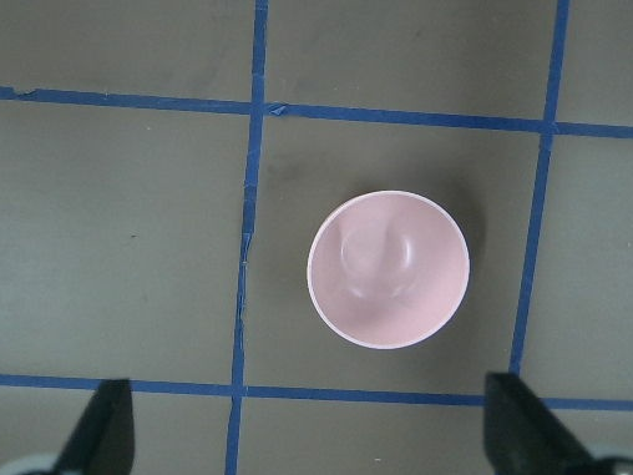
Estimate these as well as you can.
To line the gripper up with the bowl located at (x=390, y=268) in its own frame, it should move 4 inches right and 2 inches down.
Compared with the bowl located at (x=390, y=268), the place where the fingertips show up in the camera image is lower.
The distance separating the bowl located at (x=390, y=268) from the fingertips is 13 inches.
